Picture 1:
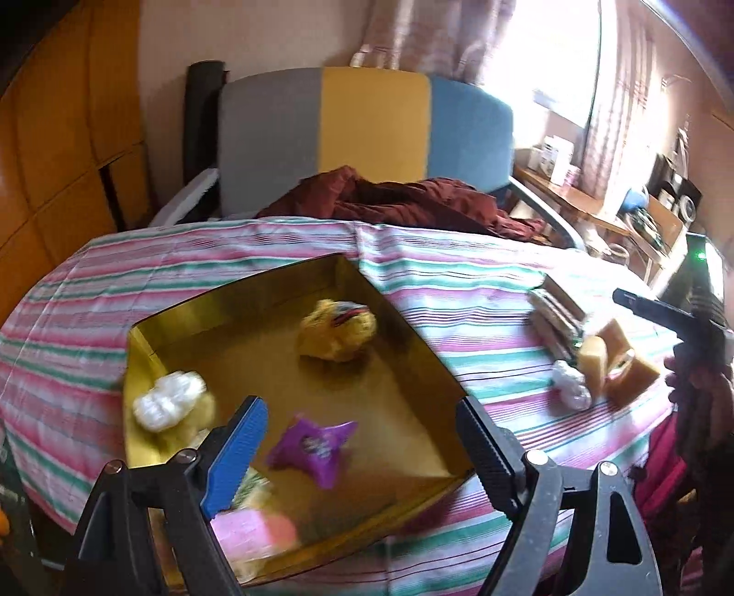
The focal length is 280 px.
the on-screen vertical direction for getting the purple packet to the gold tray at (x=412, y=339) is up
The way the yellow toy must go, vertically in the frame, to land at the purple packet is down.
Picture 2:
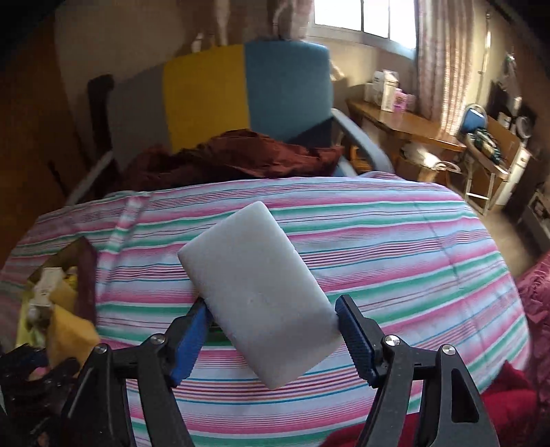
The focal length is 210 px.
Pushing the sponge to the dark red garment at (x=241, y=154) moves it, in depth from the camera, farther
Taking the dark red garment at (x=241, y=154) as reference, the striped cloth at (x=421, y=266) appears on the right side in the photo.
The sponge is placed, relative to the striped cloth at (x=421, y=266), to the left in this shot.
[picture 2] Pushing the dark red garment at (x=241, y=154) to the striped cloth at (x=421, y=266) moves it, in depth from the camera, closer
